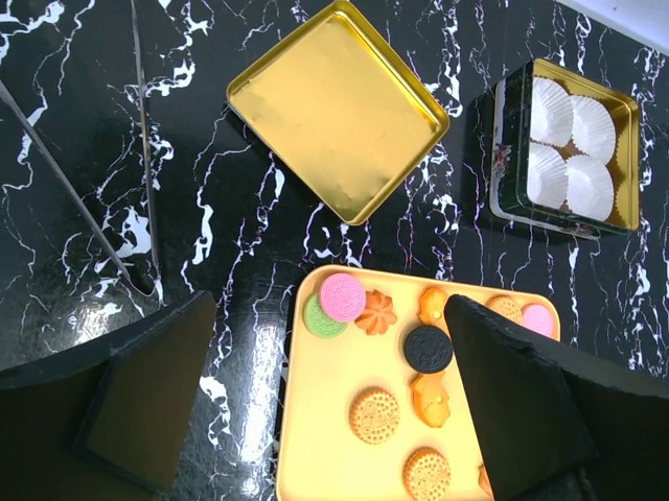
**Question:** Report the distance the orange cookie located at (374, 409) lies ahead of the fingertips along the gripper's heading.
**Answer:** About 0.050 m along the axis.

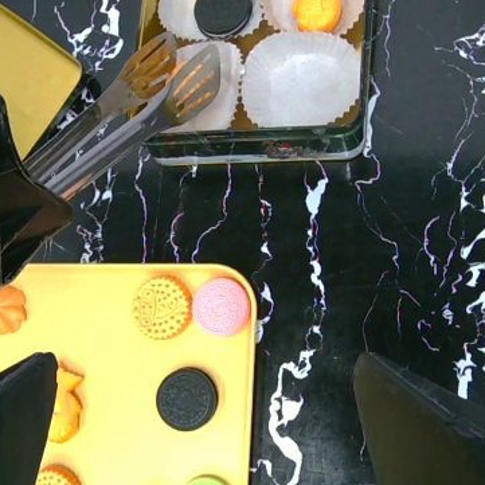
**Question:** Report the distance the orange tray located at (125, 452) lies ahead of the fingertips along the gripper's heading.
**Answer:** About 0.090 m along the axis.

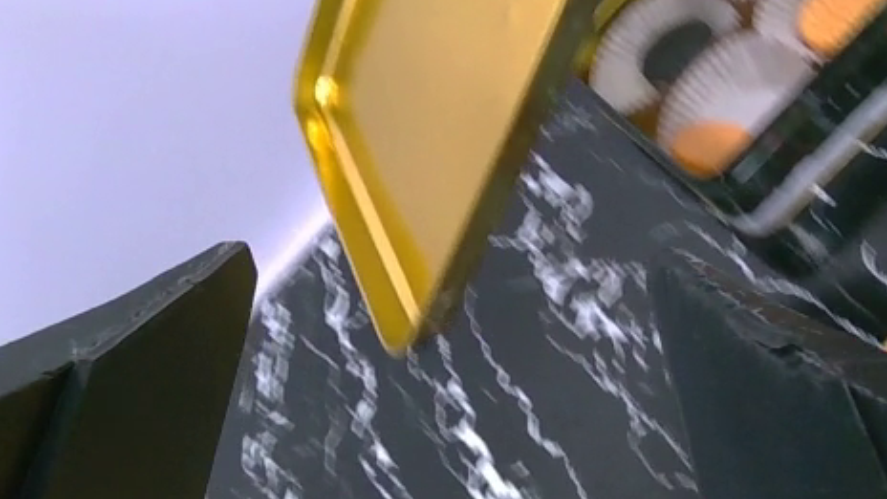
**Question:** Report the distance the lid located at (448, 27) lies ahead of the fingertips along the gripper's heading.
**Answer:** About 0.129 m along the axis.

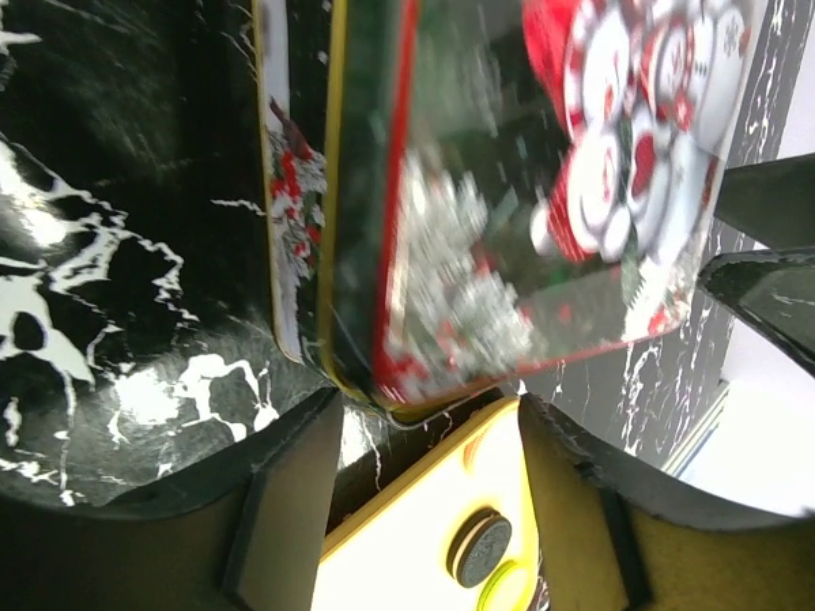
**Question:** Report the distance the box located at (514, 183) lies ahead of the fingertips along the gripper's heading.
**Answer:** About 0.020 m along the axis.

